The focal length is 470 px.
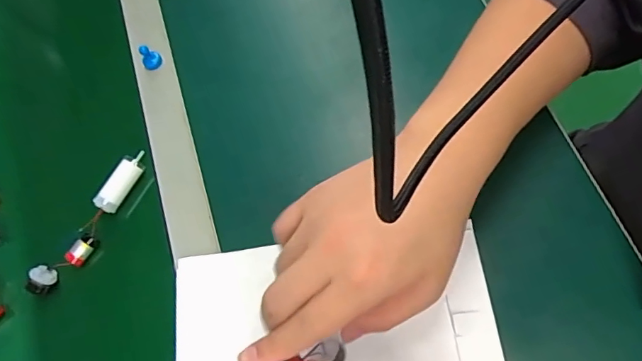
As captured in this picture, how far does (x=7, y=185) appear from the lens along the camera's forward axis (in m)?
0.626

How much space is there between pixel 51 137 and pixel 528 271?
62.2 cm

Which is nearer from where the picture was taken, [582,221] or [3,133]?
[582,221]

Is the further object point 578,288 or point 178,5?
point 178,5

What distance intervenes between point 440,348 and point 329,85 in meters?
0.242

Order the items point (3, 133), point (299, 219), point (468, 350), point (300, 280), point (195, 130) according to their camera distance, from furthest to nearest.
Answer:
point (3, 133) > point (195, 130) > point (468, 350) > point (299, 219) > point (300, 280)

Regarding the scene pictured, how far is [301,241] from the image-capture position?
29.0cm

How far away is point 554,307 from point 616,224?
75 millimetres

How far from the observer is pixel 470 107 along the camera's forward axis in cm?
20.1

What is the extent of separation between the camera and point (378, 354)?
0.336 metres

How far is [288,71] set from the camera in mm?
456

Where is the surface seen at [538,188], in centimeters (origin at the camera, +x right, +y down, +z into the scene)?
(16.7, 0.6, 36.3)

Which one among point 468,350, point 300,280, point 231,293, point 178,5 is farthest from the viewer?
point 178,5

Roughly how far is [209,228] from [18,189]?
0.387 m

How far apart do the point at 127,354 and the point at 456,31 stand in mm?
463

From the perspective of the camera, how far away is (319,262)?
26.6 cm

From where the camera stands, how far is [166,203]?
1.358ft

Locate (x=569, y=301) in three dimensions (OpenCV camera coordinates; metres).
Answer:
(0.183, 0.089, 0.349)

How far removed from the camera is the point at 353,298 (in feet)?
0.837

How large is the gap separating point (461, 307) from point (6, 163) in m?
0.596

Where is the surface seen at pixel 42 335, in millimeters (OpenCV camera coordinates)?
(-253, 141, 430)

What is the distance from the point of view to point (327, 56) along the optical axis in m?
0.449

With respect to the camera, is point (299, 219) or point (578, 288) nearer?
point (299, 219)
